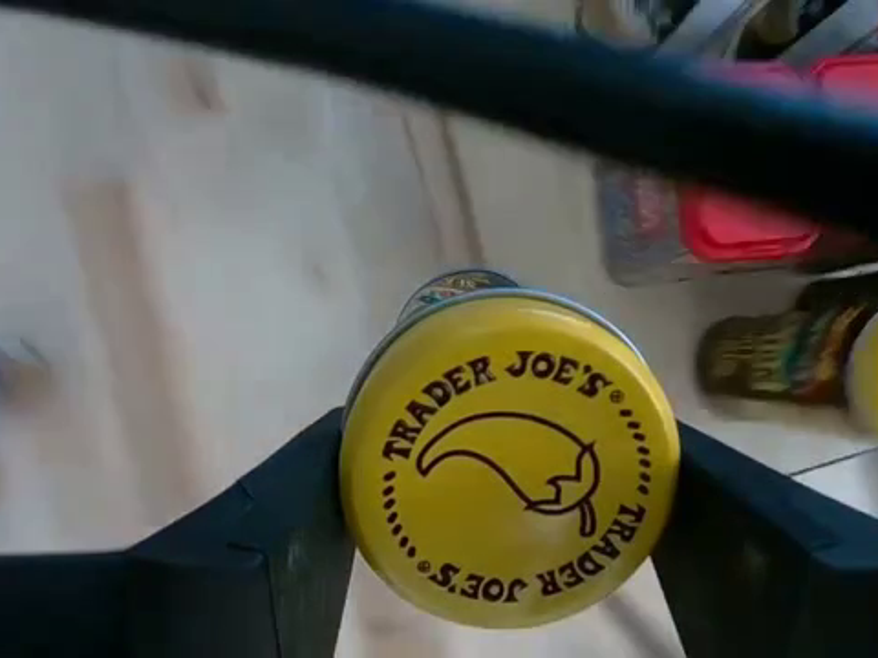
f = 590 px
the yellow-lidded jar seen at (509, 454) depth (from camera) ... 8.1 centimetres
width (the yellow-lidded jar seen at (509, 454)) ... 4.8 centimetres
